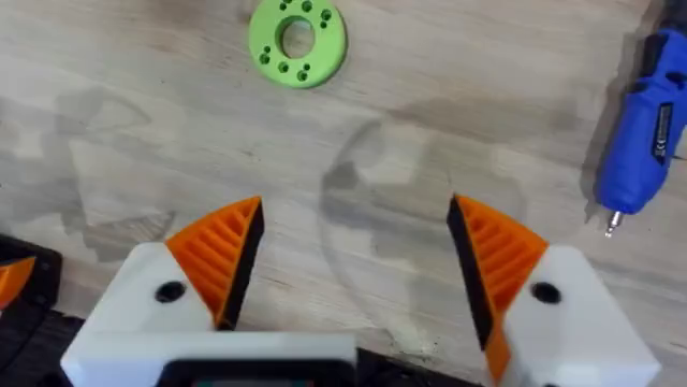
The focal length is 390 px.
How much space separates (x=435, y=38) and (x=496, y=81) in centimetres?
7.0

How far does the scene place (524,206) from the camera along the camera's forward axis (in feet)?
1.251

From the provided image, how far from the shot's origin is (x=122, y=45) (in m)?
0.395

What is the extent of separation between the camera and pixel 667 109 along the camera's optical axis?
1.040 ft

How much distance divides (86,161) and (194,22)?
0.622 ft

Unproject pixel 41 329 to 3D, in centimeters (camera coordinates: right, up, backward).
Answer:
(-34.9, -16.1, -44.6)

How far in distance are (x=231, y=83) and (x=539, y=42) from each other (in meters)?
0.293

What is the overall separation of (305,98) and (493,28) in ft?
0.610

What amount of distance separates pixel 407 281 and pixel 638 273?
222mm

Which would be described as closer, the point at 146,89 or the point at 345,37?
the point at 345,37

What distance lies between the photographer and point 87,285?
0.444m

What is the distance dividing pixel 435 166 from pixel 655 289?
24.5 centimetres

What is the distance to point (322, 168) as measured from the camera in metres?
0.395

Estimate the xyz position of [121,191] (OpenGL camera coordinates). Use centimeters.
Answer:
(-24.3, -0.4, -42.1)

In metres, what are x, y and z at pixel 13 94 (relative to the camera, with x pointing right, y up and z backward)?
(-0.352, 0.099, -0.413)

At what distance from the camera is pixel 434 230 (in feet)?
1.291

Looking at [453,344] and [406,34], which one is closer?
[406,34]

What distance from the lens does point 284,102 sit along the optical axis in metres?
0.388

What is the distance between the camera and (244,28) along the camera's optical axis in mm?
380

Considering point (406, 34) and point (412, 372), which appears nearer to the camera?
point (406, 34)

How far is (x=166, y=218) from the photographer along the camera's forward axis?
42.1 centimetres
